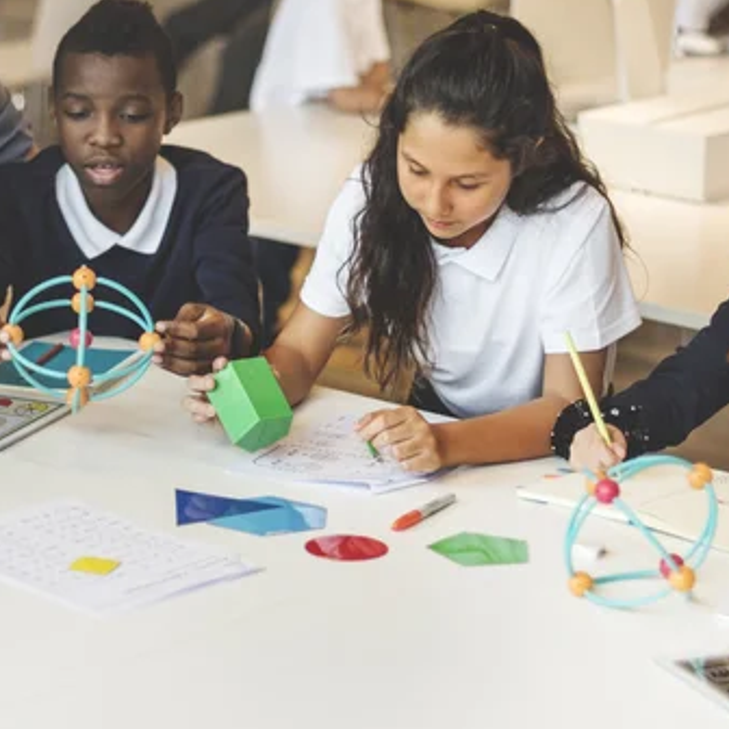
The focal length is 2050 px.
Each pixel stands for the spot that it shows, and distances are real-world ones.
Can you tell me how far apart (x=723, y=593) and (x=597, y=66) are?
1966 mm

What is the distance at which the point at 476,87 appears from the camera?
7.32ft

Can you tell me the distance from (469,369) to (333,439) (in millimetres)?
296

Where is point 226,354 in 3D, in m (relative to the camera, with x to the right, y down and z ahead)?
(-0.16, -0.01, 2.36)

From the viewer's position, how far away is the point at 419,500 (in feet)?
6.64

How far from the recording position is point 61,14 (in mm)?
4711

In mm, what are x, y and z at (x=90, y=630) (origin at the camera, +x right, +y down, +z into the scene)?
(-226, 219, 1696)

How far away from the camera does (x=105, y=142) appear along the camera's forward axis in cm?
245

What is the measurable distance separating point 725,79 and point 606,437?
2.21 meters

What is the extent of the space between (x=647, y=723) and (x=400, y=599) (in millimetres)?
287

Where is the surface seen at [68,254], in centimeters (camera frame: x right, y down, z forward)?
(-37, -14, 253)

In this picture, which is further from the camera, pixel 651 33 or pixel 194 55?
pixel 194 55

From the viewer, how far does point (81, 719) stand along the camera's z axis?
155 centimetres

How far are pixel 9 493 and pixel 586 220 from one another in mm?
735

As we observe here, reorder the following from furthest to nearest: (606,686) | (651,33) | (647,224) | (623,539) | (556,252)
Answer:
1. (651,33)
2. (647,224)
3. (556,252)
4. (623,539)
5. (606,686)

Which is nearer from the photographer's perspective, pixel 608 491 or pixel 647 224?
pixel 608 491

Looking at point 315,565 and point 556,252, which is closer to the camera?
point 315,565

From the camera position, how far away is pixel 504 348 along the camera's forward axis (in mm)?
2396

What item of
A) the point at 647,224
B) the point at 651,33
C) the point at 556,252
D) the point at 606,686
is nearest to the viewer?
the point at 606,686

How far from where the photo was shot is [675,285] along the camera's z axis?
9.08 ft

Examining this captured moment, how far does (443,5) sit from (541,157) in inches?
161

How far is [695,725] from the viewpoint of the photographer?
1.57 metres

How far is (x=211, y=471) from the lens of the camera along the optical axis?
2.09 metres
